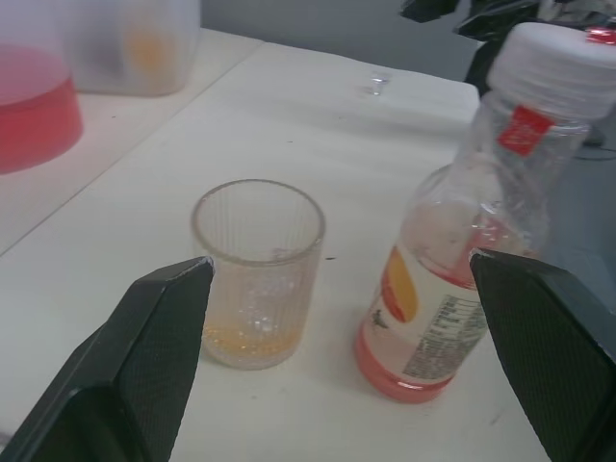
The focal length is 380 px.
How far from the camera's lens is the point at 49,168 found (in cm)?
36.0

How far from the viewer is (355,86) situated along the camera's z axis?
0.59 m

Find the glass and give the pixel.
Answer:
[258,273]

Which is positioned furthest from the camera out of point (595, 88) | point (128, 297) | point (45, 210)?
point (45, 210)

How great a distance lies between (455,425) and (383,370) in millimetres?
54

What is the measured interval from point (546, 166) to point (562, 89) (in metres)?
0.03

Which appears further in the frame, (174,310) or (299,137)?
(299,137)

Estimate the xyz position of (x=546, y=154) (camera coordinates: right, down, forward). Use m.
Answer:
(0.086, -0.027, 0.136)

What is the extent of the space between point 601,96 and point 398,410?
0.19 m

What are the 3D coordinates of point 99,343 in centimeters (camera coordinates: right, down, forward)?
(-3.4, 1.8, 6.1)

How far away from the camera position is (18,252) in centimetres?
28.1

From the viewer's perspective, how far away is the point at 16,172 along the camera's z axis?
0.35m

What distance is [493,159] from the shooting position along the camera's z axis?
14.6cm

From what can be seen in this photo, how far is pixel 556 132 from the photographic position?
0.421ft

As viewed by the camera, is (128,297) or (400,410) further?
(400,410)

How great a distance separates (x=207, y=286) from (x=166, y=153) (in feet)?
1.12

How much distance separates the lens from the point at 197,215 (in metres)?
0.19

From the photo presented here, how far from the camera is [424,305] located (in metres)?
0.18
